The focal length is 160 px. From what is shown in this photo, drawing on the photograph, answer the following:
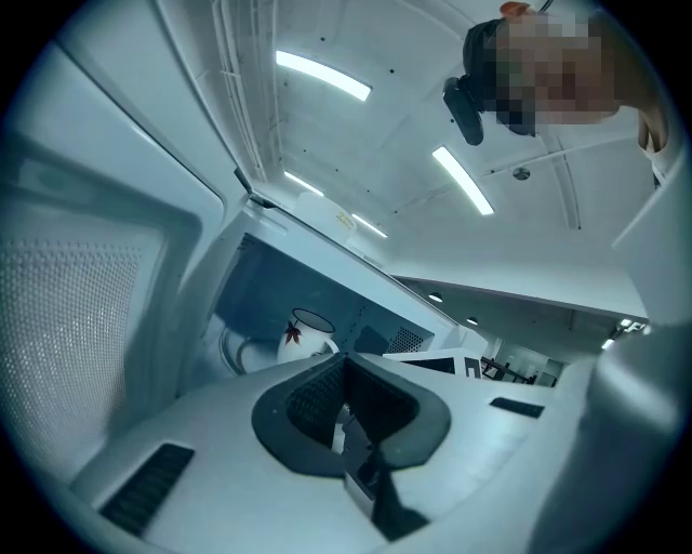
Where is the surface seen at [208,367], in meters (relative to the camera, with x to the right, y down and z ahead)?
(-0.174, 0.116, 0.153)

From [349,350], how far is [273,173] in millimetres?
6219

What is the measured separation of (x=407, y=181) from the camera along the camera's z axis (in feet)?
10.65

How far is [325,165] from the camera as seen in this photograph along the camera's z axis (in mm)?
4065

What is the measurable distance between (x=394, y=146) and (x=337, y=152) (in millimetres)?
1475

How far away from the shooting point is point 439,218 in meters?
3.60

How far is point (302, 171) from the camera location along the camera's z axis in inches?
190.32

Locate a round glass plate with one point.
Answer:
(233, 352)

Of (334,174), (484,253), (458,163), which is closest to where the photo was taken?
(458,163)

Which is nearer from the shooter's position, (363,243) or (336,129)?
(336,129)

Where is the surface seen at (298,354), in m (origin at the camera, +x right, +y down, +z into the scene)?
(-0.068, 0.115, 0.219)

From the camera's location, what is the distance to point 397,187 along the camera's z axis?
3.61 m

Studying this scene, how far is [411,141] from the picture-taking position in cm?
225.9

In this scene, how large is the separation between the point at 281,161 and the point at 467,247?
5682mm

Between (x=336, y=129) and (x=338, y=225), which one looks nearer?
(x=338, y=225)

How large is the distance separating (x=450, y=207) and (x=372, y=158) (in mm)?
2021

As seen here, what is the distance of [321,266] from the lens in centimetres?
15.0

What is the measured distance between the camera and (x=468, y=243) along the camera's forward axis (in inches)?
120.73
